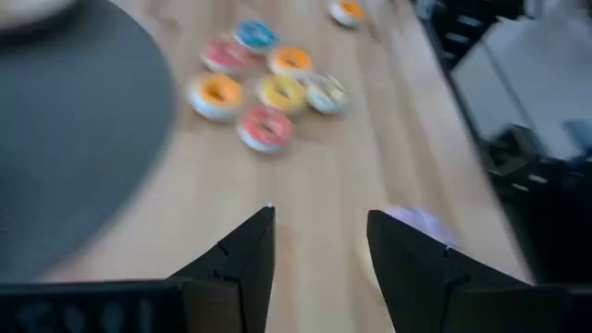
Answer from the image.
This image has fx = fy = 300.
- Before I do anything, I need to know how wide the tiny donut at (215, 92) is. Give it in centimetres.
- It's about 4.9 cm across.
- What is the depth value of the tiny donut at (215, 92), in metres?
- Somewhere near 0.280 m.
